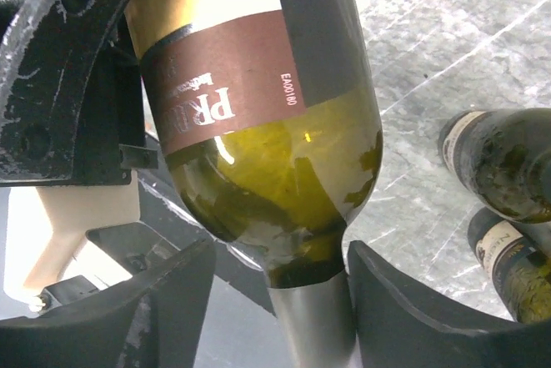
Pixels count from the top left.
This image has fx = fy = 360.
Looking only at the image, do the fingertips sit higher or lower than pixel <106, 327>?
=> Higher
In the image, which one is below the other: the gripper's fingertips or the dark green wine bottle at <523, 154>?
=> The gripper's fingertips
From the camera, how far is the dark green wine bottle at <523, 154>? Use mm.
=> 209
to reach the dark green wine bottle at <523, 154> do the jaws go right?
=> Yes
